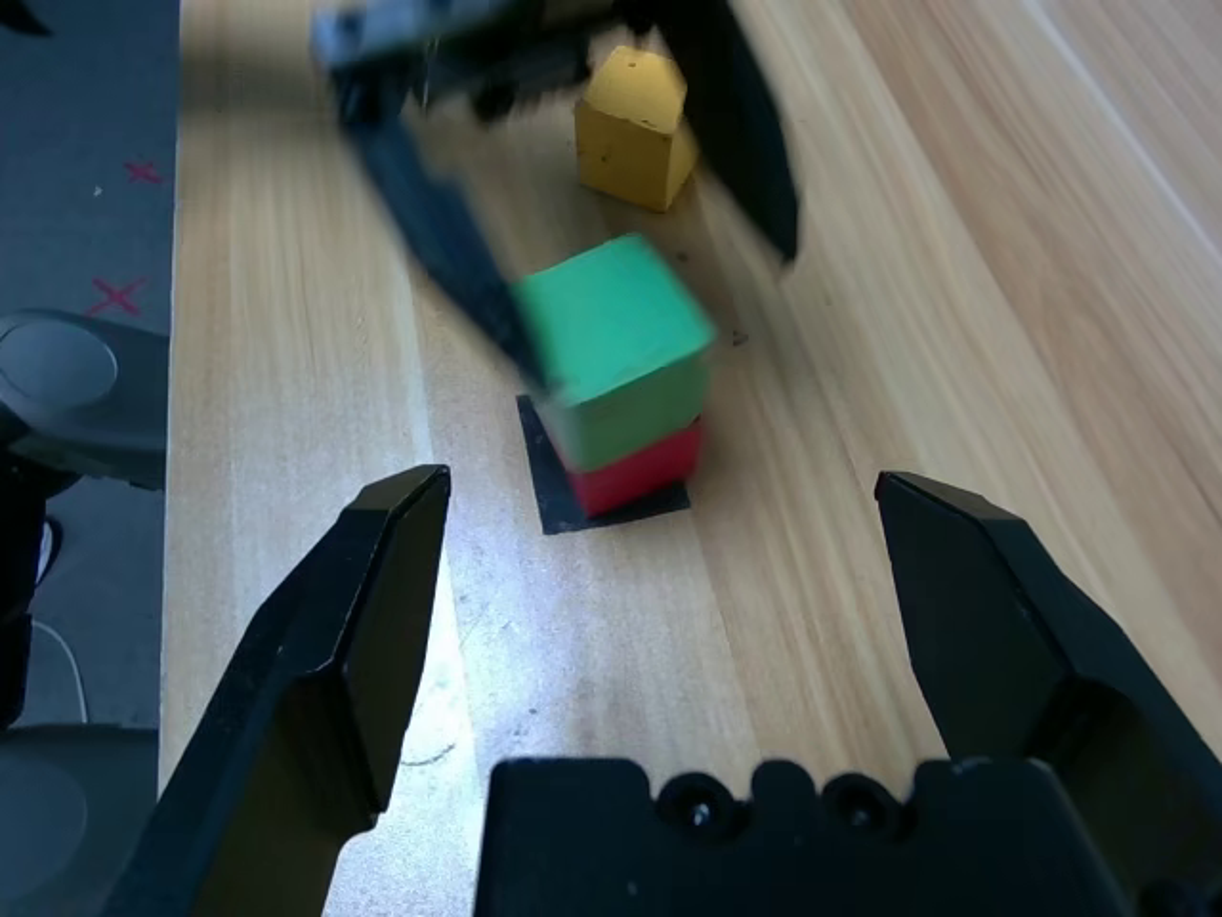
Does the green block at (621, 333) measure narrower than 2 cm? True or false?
false

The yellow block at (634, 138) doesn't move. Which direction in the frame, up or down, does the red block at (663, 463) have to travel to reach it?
up

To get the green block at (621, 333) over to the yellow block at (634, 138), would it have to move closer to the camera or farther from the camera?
farther

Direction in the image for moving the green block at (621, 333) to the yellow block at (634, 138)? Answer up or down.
up

